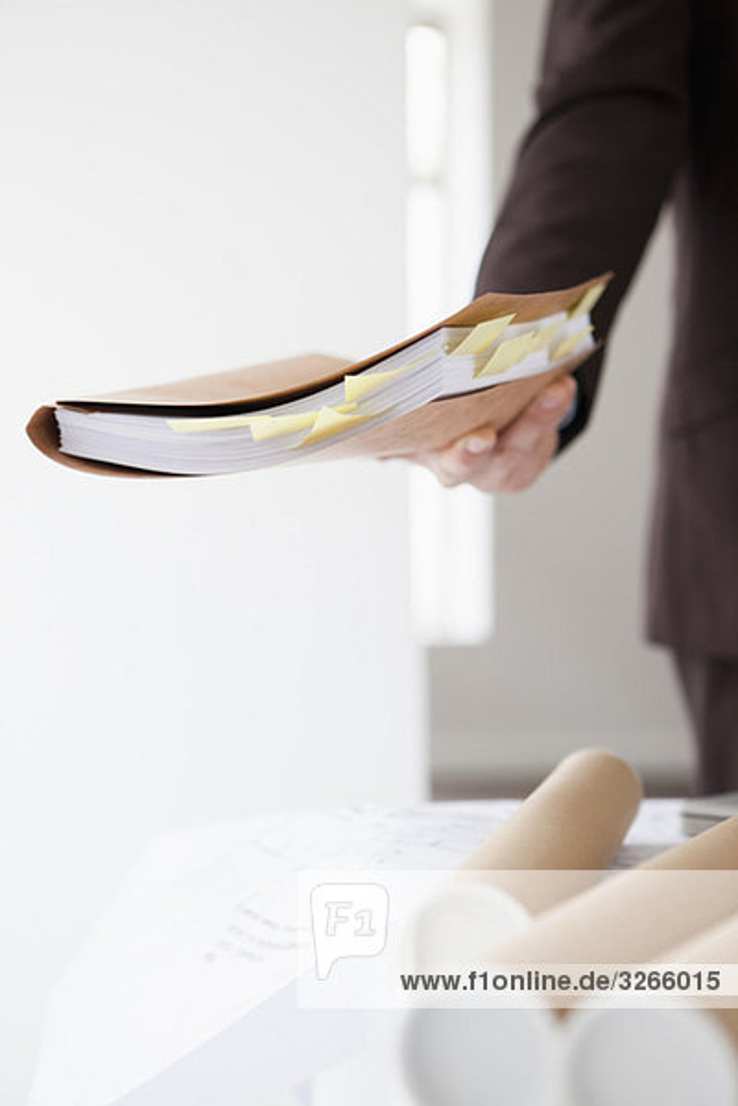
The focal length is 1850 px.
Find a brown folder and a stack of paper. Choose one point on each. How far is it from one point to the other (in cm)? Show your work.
Brown folder: at (331, 373), depth ≈ 96.1 cm
Stack of paper: at (334, 395), depth ≈ 93.6 cm
Offset across the image ≈ 1.4 cm
Depth offset = 96.1 - 93.6 = 2.5 cm
Total distance = √(offset across the image² + depth offset²) = √(1.4² + 2.5²) = 2.9 cm
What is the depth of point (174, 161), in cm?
144.0
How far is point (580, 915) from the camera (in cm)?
75.3
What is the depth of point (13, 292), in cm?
135.4
